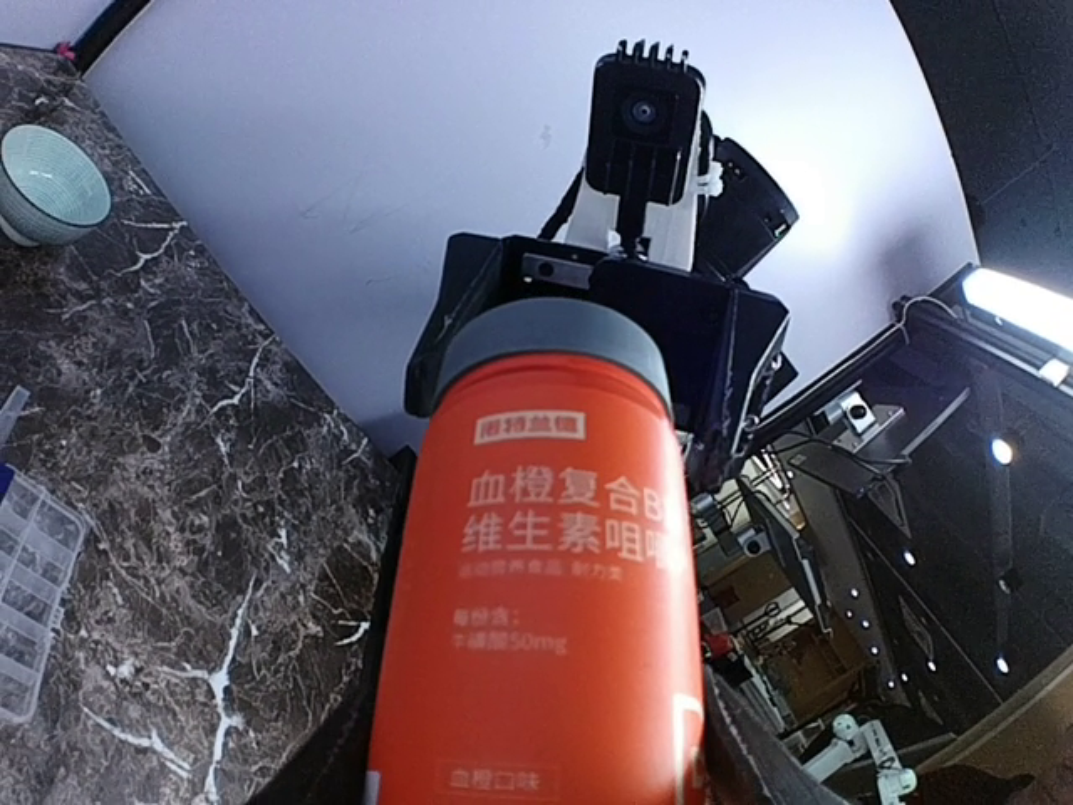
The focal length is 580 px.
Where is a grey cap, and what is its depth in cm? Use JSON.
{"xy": [560, 326], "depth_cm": 10.7}
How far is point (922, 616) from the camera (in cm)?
431.8
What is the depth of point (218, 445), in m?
0.432
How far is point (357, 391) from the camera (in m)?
0.741
